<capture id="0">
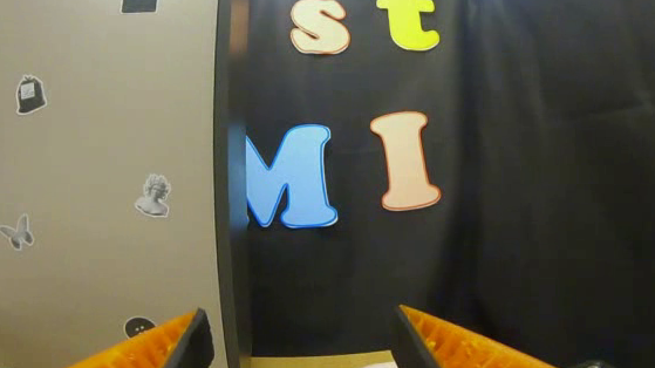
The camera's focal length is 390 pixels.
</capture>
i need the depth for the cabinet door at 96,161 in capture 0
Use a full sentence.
The distance from the camera to the cabinet door at 96,161 in capture 0 is 333 millimetres.
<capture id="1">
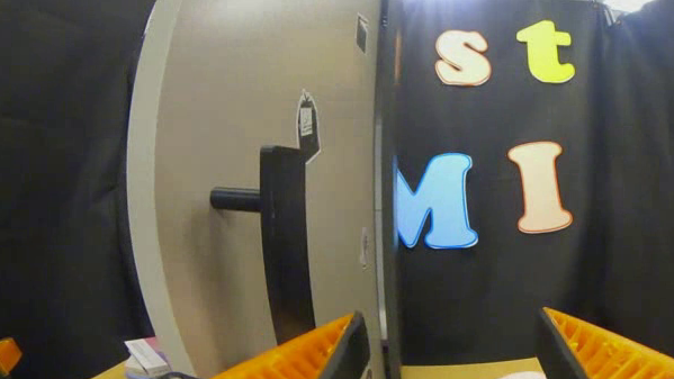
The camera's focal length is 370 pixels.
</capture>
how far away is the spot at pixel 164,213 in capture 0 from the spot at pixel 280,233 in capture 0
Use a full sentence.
A straight line from the spot at pixel 280,233 in capture 0 to the spot at pixel 164,213 in capture 0 would be 585 millimetres long.
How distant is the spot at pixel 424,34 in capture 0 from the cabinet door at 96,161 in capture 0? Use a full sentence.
Taking depth into account, the cabinet door at 96,161 in capture 0 and the spot at pixel 424,34 in capture 0 are 1072 millimetres apart.
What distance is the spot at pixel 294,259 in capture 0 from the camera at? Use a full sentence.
The z-distance from the camera to the spot at pixel 294,259 in capture 0 is 931 millimetres.
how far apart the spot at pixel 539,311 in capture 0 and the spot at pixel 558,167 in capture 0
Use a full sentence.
Taking depth into account, the spot at pixel 539,311 in capture 0 and the spot at pixel 558,167 in capture 0 are 383 millimetres apart.
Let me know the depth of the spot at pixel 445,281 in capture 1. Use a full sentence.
By my estimate, the spot at pixel 445,281 in capture 1 is 918 millimetres from the camera.
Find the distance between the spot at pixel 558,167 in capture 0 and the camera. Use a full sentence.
The camera sees the spot at pixel 558,167 in capture 0 at a depth of 767 millimetres.
